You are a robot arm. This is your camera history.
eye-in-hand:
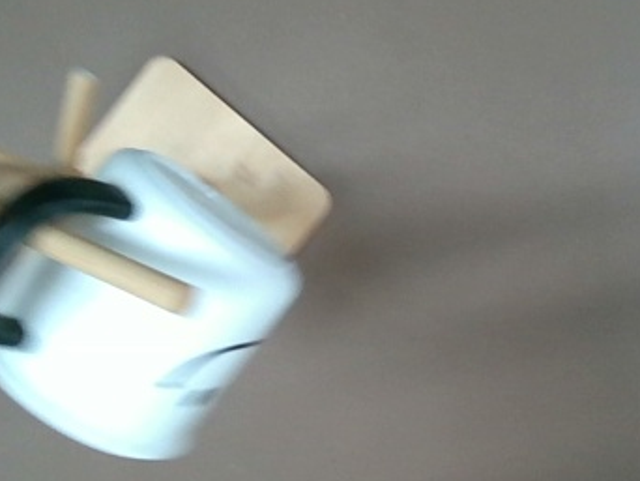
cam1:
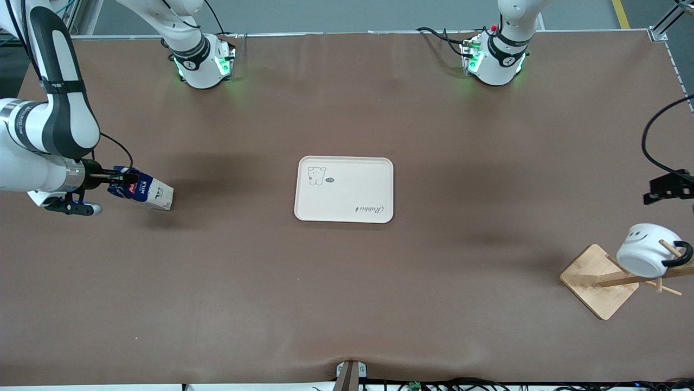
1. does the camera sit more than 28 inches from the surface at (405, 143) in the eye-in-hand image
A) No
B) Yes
A
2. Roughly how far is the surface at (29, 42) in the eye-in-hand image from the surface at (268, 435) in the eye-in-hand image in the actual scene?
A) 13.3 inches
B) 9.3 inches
A
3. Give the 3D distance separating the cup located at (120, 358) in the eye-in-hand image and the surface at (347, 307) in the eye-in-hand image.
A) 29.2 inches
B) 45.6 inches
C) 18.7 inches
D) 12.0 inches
D
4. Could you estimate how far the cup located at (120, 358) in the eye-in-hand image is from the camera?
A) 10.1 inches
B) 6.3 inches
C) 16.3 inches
A
